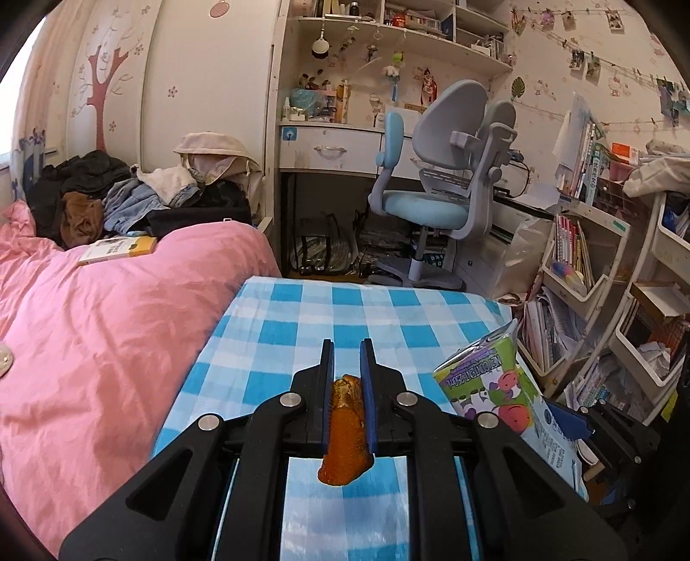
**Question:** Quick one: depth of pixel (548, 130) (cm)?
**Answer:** 84.3cm

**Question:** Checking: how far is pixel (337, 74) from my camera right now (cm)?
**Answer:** 120.6cm

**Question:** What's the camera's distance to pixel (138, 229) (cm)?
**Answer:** 61.2cm

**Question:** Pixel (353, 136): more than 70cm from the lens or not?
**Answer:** yes

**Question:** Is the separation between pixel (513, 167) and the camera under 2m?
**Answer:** yes

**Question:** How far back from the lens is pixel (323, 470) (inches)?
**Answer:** 3.3in

